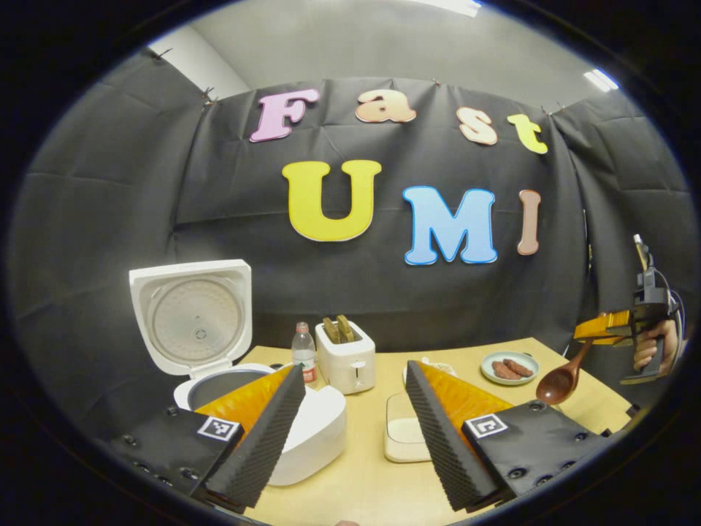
Operator: Which is more close to camera, the cooker at (296,432) or the spot at (328,164)?
(A) the spot at (328,164)
(B) the cooker at (296,432)
Robot: B
Operator: From the camera's point of view, which is nearer: the spot at (541,289) or the spot at (475,394)?
(A) the spot at (541,289)
(B) the spot at (475,394)
Robot: B
Operator: Compute the depth of the spot at (191,261) in camera coordinates.
(A) 0.815 meters
(B) 0.219 meters
(C) 1.574 meters
(D) 0.422 meters
Robot: A
Operator: what is distance of the spot at (242,171) to the camera
(A) 0.793 meters
(B) 0.396 meters
(C) 1.591 meters
(D) 3.189 meters
Robot: A
Operator: Need depth of the spot at (473,204) from the camera.
(A) 0.387 meters
(B) 0.774 meters
(C) 0.194 meters
Robot: B
Operator: Determine the distance from the spot at (475,394) to the cooker at (296,432).
(A) 0.857 meters
(B) 0.280 meters
(C) 0.490 meters
Robot: B
